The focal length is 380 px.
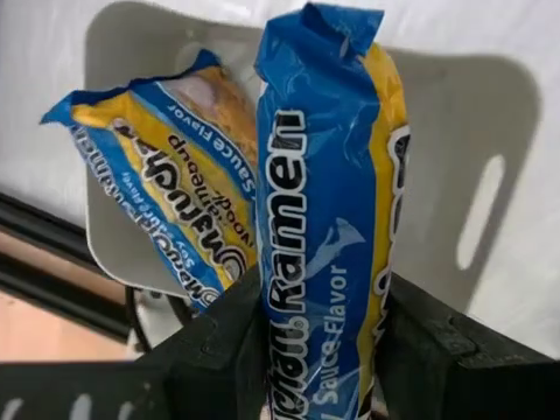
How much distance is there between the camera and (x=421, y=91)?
0.221 m

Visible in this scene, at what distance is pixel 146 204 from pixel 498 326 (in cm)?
24.8

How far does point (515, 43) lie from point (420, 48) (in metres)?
0.050

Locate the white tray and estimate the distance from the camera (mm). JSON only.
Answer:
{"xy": [494, 130], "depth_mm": 221}

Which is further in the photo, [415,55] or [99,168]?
[415,55]

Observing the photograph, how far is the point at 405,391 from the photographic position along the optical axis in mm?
76

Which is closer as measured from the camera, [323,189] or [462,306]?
[323,189]

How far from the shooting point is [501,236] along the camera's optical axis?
0.788 ft

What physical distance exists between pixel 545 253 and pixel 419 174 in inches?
3.87

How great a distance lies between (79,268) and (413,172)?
10.01 inches

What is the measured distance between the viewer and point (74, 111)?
0.492 ft

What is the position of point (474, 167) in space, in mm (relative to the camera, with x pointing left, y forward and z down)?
(-120, 229, -26)

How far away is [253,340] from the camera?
0.225 ft

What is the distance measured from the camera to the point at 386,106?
0.061 meters

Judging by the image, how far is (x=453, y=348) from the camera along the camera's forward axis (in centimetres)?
5.9

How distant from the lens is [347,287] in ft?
0.228

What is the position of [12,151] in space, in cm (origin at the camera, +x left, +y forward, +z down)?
(19.7, 27.8, -4.3)

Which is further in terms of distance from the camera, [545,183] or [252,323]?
[545,183]
